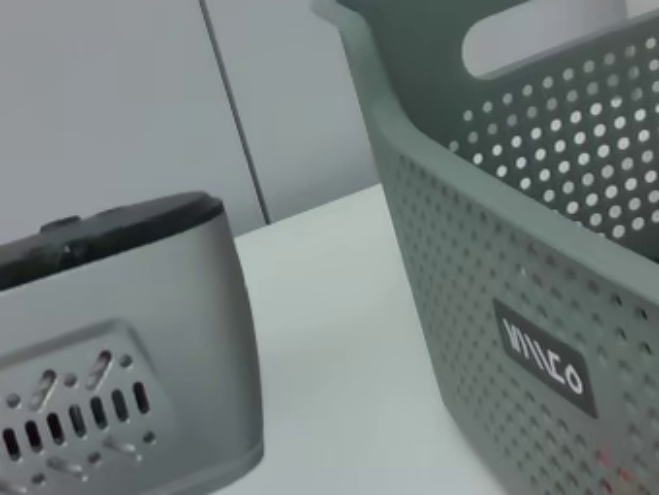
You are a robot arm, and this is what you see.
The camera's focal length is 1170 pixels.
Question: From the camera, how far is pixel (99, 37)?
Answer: 72.3 cm

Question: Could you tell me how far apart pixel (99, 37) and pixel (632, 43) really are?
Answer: 33.7 cm

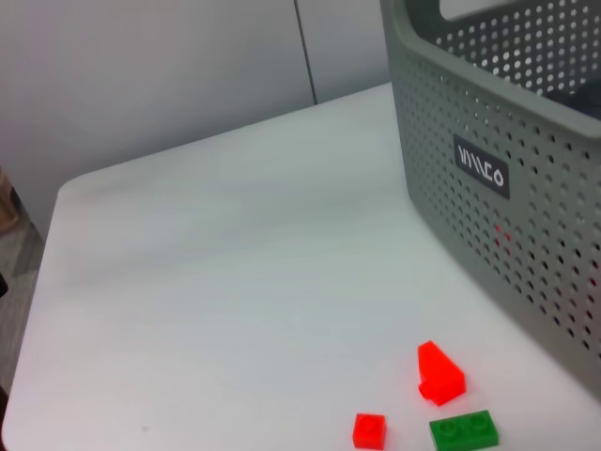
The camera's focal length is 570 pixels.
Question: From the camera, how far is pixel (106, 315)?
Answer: 44.8 cm

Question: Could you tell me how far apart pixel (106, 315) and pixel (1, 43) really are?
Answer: 36.9 cm

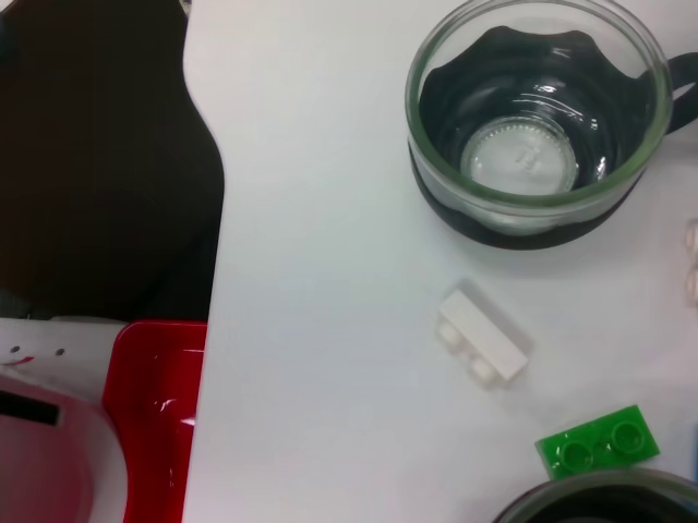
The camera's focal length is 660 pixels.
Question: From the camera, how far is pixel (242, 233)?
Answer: 24.2 cm

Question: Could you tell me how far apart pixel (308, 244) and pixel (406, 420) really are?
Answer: 7.1 cm

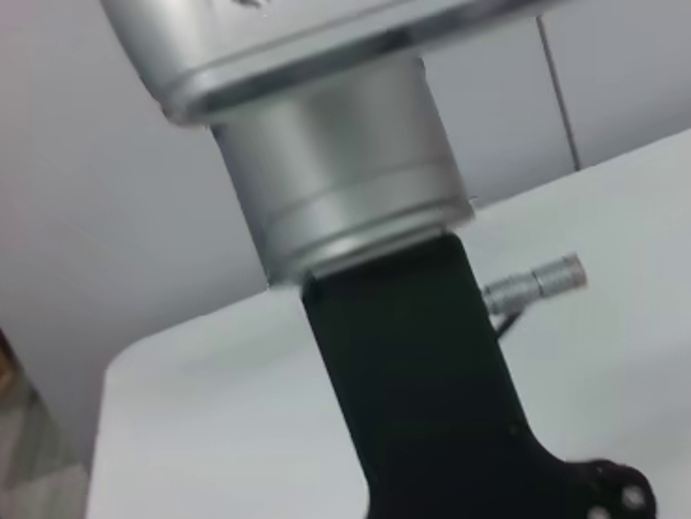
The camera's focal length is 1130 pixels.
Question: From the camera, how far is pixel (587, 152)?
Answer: 74.8 cm

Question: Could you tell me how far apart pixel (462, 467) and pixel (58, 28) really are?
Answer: 48.0 cm

